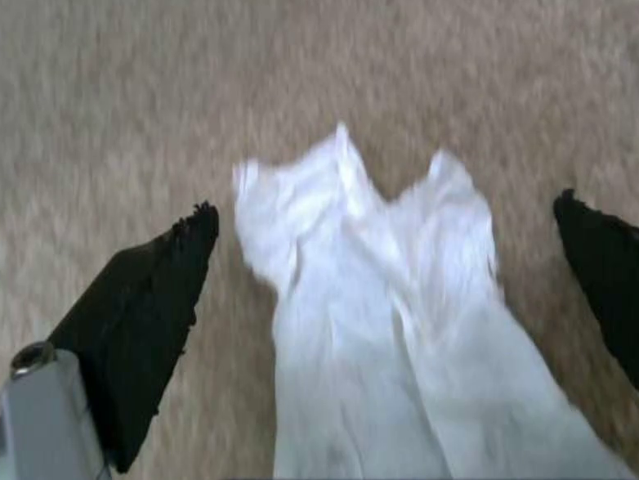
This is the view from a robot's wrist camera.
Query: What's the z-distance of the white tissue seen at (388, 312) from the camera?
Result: Approximately 0.117 m
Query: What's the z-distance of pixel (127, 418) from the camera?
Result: Approximately 0.080 m
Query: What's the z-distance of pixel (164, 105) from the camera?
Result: Approximately 0.161 m
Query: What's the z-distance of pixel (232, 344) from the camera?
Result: Approximately 0.136 m
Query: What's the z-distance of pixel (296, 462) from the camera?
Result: Approximately 0.118 m
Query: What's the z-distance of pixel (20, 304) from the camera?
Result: Approximately 0.160 m
